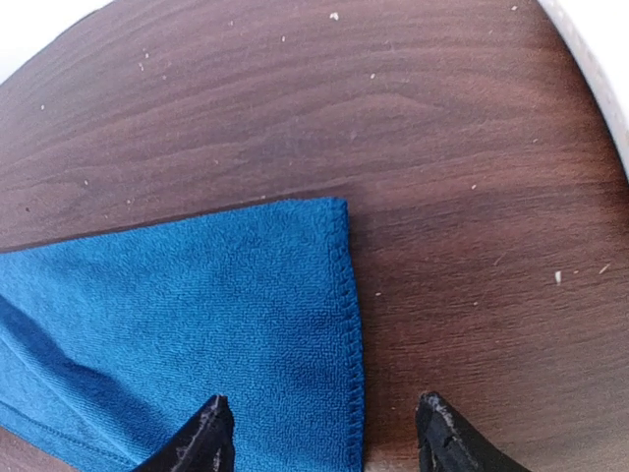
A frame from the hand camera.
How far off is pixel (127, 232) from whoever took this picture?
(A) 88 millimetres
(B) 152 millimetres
(B) 152 millimetres
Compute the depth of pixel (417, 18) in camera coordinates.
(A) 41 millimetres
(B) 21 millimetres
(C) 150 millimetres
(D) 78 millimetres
(C) 150 millimetres
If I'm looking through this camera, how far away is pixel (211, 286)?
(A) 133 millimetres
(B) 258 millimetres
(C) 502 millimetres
(A) 133 millimetres
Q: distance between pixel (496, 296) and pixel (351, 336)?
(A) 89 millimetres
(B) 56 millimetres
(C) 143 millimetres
(B) 56 millimetres
